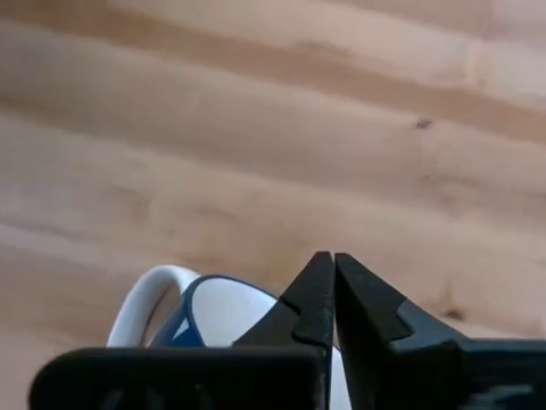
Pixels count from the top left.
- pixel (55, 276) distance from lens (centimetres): 17.5
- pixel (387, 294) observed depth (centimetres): 7.6
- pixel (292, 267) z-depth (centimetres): 17.2
